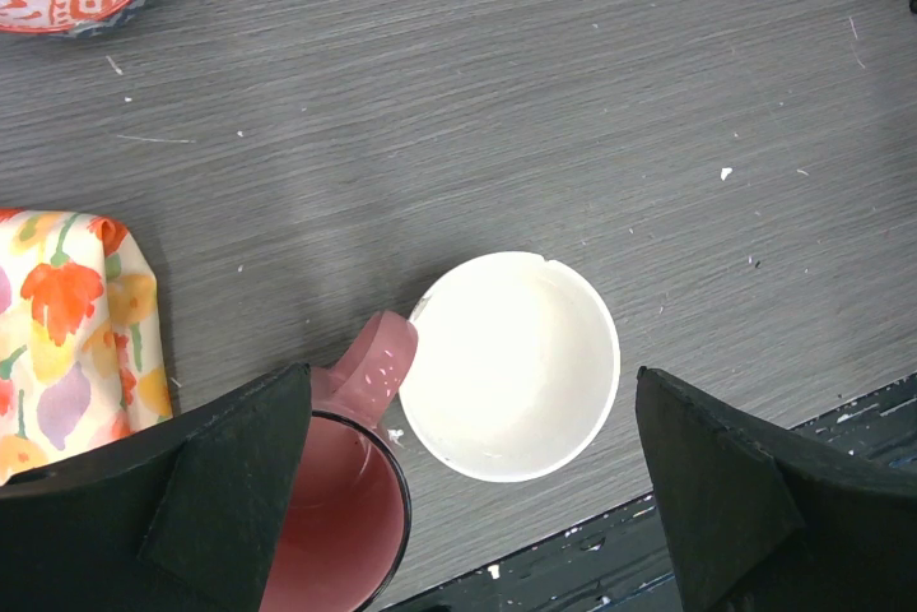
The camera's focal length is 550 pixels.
Q: The floral cloth seen at x=51, y=349 would fall on which page of a book spread, left or right, if the image is printed mirrored?
A) right B) left
A: A)
Q: From the wrist camera's view, on which side of the gripper, right or left, could another object sit while sharing the pink cup seen at x=340, y=548's side?
A) left B) right
A: A)
